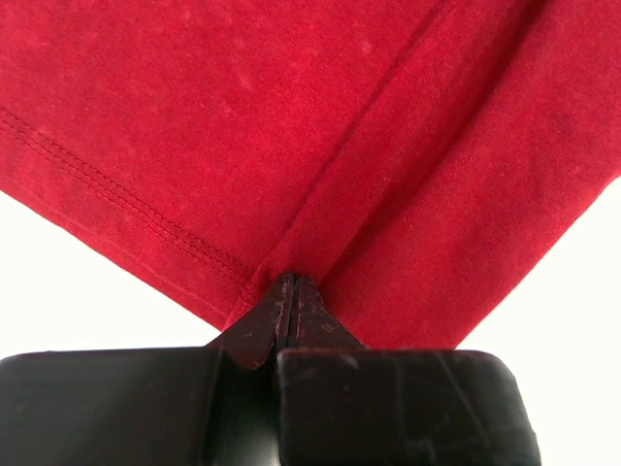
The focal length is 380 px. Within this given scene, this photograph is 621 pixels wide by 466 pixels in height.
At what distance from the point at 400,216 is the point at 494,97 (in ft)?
0.156

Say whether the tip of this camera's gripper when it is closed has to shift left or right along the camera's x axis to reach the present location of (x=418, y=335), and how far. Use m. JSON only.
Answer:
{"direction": "right", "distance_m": 0.046}

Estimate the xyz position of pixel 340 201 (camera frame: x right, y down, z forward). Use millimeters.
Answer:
(9, -13, 132)

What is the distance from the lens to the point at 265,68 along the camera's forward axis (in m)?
0.126

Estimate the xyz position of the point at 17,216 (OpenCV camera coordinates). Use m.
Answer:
(-0.123, -0.009, 0.157)

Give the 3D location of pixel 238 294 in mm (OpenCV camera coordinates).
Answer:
(-29, 22, 148)

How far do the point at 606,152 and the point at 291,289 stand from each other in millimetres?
108

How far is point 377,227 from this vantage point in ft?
0.443

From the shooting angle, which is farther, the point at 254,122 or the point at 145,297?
the point at 145,297

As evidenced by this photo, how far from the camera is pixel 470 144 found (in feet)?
0.403

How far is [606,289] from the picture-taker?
0.444 feet

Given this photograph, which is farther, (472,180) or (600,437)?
(600,437)

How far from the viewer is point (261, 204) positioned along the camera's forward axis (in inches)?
5.46

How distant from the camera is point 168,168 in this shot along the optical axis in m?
0.139

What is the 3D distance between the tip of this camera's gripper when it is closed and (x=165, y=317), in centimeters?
6.5

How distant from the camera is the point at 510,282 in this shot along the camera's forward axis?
13.6 cm

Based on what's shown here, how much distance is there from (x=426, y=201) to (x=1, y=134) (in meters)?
0.158

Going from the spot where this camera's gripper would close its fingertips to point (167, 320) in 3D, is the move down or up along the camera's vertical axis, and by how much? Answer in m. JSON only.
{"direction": "down", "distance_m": 0.020}

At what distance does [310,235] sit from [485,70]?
0.077m

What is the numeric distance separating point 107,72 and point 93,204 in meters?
0.049

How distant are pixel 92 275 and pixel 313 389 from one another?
163 mm

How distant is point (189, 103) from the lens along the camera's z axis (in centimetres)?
13.2

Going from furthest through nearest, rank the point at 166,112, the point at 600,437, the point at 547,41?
the point at 600,437
the point at 166,112
the point at 547,41

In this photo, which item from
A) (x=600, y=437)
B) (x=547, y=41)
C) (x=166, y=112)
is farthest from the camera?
(x=600, y=437)

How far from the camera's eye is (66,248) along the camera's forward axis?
16.0 cm

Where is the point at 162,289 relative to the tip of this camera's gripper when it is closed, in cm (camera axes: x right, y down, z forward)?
(-5.5, 0.4, 0.3)

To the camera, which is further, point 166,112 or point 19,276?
point 19,276
